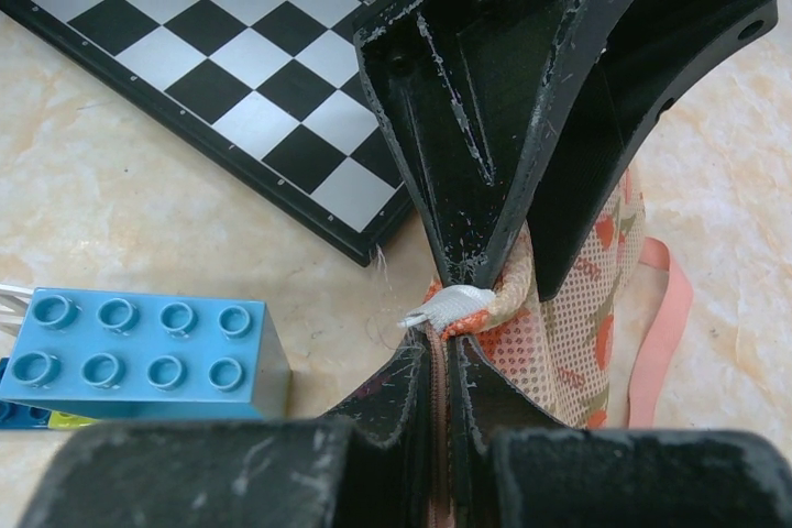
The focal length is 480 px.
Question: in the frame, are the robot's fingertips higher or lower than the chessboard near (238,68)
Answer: In the frame, the robot's fingertips appear lower than the chessboard near (238,68).

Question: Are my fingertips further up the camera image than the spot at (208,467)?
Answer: Yes.

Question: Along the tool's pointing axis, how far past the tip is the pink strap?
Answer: Around 8.4 centimetres to go.

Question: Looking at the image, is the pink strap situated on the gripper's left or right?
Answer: For the pink strap, it's right.

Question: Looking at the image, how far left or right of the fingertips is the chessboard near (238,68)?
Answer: Something like 13.0 centimetres left.

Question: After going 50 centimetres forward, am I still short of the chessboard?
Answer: no

